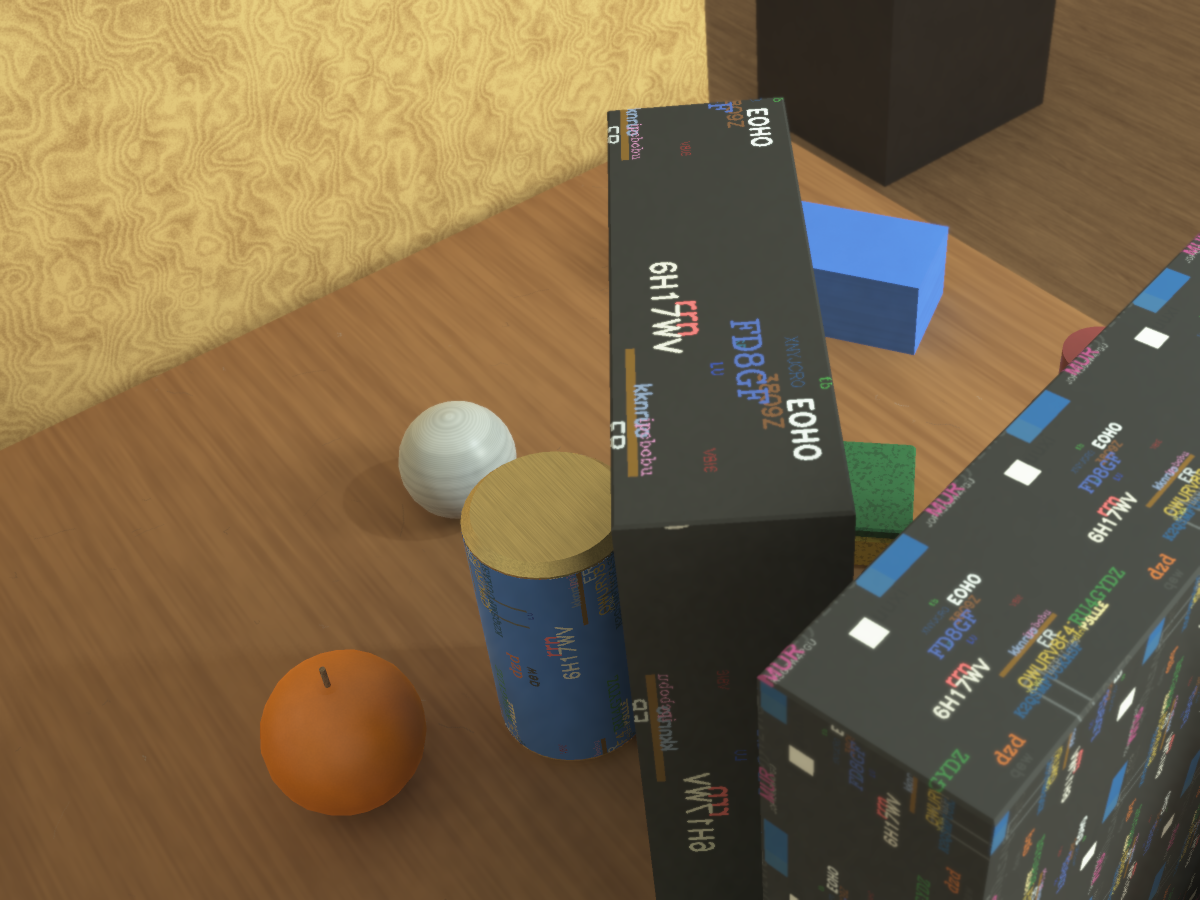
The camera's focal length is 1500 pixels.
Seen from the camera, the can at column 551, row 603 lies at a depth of 55.3 cm.
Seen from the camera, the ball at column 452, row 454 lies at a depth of 69.6 cm.
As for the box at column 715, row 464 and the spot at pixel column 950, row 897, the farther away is the box at column 715, row 464.
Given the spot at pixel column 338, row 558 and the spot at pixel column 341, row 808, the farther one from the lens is the spot at pixel column 338, row 558.
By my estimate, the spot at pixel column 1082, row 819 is 31.7 cm from the camera.
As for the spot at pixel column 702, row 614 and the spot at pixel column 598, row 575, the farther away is the spot at pixel column 598, row 575.
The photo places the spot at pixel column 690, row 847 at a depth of 44.2 cm.
